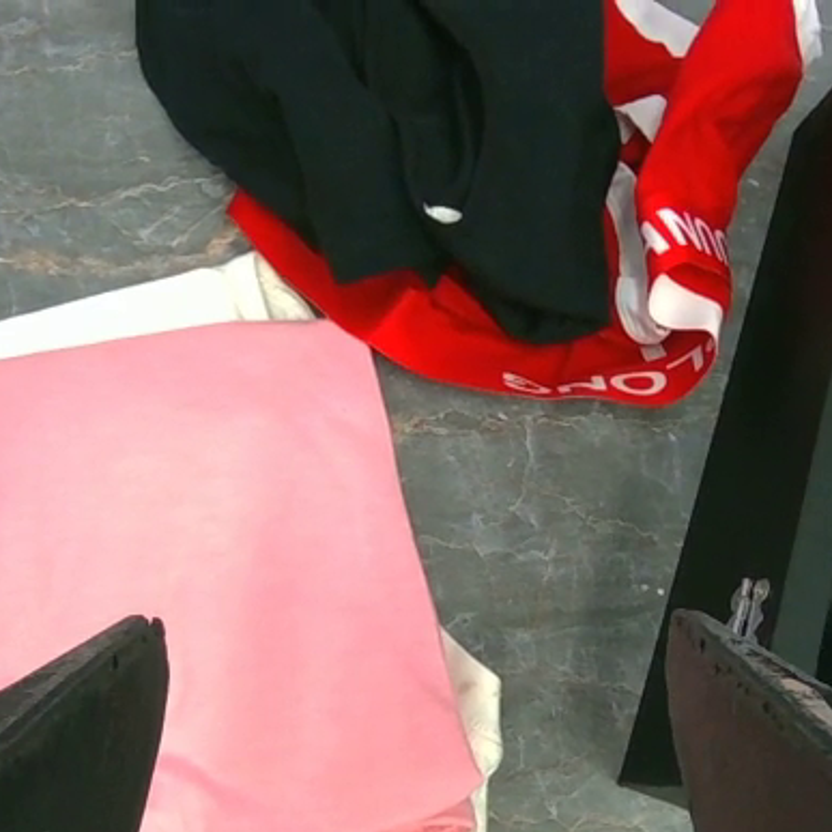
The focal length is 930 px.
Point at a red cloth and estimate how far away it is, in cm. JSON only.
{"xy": [729, 76], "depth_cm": 39.4}
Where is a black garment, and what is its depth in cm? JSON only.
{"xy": [375, 108], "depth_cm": 36.7}
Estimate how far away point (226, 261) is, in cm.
40.3
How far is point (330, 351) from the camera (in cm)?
37.5
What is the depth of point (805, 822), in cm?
9.5
